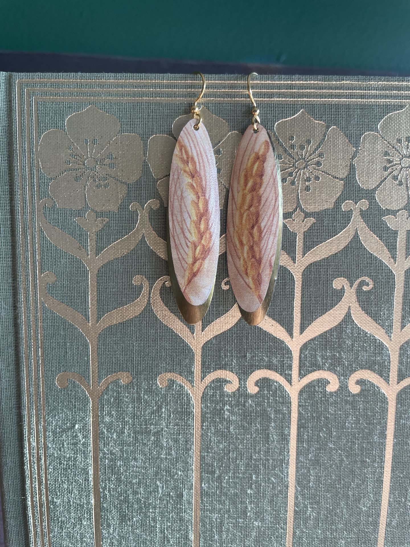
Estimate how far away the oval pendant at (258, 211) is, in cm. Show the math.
Opposite edges: (258, 123), (258, 324)
Actual size ≈ 6.7 cm
Apparent size = 324 - 123 = 201 px
Focal length ≈ 410 px
Distance = focal length * actual size / apparent size = 410 * 6.7 / 201 = 13.7 cm
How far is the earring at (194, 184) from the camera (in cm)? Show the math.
Opposite edges: (202, 73), (202, 318)
Actual size ≈ 8.3 cm
Apparent size = 318 - 73 = 245 px
Distance = focal length * actual size / apparent size = 410 * 8.3 / 245 = 13.9 cm
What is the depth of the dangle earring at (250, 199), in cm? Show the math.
Opposite edges: (253, 73), (239, 309)
Actual size ≈ 8.0 cm
Apparent size = sqrt((253 - 239)^2 + (309 - 73)^2) = 236 px
Distance = focal length * actual size / apparent size = 410 * 8.0 / 236 = 13.9 cm
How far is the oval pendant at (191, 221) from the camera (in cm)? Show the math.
Opposite edges: (194, 119), (194, 324)
Actual size ≈ 6.9 cm
Apparent size = 324 - 119 = 205 px
Distance = focal length * actual size / apparent size = 410 * 6.9 / 205 = 13.8 cm
